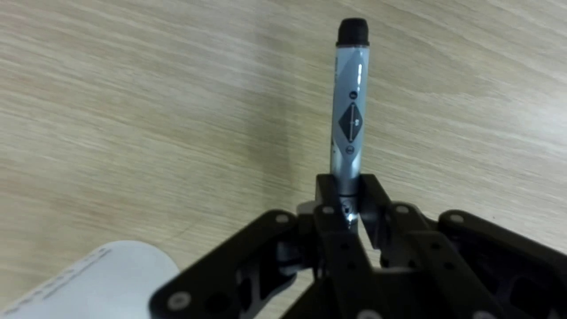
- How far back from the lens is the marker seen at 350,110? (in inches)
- 6 inches
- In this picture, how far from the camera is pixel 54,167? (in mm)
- 189 millimetres
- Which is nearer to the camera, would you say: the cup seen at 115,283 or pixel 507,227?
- The cup seen at 115,283
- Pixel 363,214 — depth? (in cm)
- 16 centimetres
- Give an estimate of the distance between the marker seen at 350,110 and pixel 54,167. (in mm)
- 171 millimetres
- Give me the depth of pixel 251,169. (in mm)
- 199 millimetres
